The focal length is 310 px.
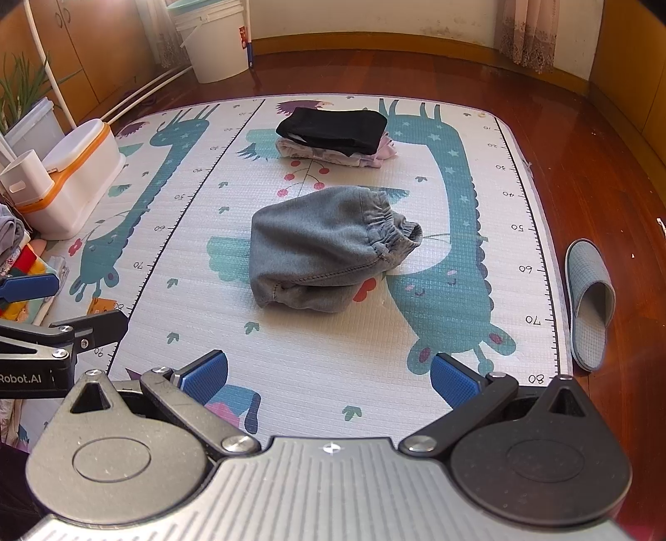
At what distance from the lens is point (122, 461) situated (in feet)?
0.14

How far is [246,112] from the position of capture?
882 mm

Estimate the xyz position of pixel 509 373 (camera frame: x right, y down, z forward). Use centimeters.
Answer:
(26.9, 13.7, 39.3)

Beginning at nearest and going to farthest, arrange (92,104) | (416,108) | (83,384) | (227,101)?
(83,384) → (416,108) → (227,101) → (92,104)

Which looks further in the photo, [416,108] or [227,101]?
[227,101]

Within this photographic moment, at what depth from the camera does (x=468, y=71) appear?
1016mm

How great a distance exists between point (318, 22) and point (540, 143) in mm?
1178

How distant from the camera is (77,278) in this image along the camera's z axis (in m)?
0.58

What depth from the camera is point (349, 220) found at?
432mm

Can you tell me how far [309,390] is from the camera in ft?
1.36

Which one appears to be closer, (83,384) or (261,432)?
(83,384)

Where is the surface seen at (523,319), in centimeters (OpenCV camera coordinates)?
(31.7, 6.2, 43.4)

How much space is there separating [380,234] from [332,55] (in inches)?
49.70

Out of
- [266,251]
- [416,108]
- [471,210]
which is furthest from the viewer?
[416,108]

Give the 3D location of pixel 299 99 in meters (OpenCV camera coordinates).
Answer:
(-0.096, -0.597, 0.889)

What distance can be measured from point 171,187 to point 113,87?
1.23 metres

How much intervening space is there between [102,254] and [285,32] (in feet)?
4.56

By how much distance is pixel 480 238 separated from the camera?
0.53 meters

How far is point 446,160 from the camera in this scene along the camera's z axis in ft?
2.15

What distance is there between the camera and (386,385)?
1.343 feet

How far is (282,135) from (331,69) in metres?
0.70

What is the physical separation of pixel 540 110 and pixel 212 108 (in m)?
1.22

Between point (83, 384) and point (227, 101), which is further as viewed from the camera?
point (227, 101)
